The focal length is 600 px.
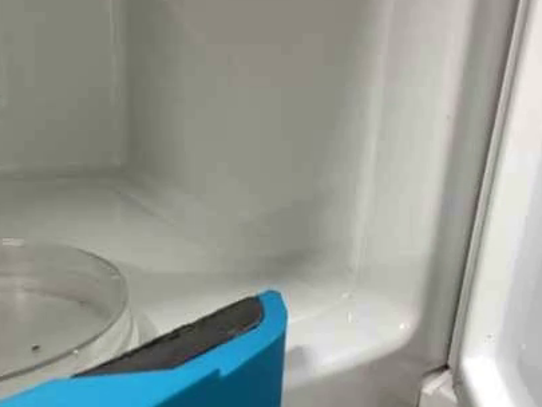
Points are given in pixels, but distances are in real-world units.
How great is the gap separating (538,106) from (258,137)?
0.136 meters

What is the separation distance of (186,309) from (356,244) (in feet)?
0.221

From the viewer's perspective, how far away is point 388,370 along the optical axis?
8.02 inches

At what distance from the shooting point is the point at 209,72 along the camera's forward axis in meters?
0.295

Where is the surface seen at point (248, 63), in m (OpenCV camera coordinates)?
(-0.010, -0.061, 0.268)

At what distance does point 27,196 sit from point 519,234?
0.269m

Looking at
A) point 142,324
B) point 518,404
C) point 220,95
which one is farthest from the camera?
point 220,95

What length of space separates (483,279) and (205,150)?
0.173 metres

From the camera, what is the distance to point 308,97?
0.237 m

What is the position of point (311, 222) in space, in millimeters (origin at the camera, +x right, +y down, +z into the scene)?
(16, 8, 244)

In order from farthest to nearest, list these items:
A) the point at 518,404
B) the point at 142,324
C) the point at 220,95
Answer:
the point at 220,95 > the point at 142,324 > the point at 518,404

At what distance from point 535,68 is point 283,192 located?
0.125 meters

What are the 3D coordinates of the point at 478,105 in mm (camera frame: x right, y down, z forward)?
(62, -29, 184)

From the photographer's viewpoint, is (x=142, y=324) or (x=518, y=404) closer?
(x=518, y=404)

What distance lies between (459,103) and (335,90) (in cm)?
5.3

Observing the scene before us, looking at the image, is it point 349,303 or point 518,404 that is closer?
point 518,404

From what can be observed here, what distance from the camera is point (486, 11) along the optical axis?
0.576ft

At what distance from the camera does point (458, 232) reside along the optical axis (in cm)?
19.7

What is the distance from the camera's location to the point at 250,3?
0.262 meters

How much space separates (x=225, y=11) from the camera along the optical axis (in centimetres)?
27.9

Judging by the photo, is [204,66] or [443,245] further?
[204,66]

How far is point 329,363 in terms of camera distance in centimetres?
18.9

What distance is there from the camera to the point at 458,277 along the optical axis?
0.204 metres
